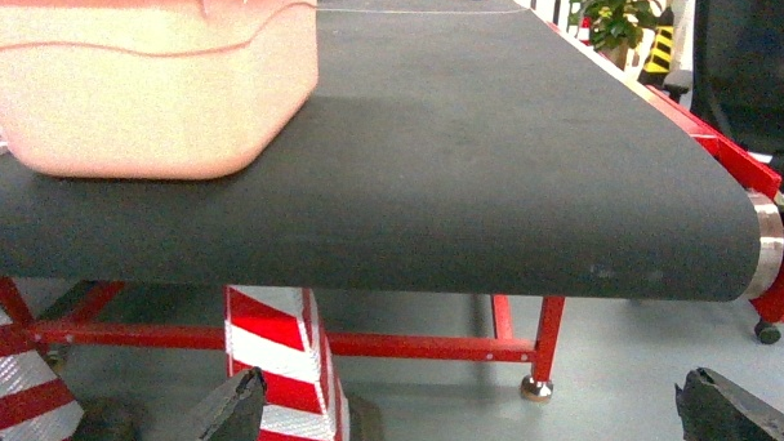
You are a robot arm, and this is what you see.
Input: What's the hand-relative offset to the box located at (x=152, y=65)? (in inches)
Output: 7.4 in left, 0.6 in up, 10.8 in forward
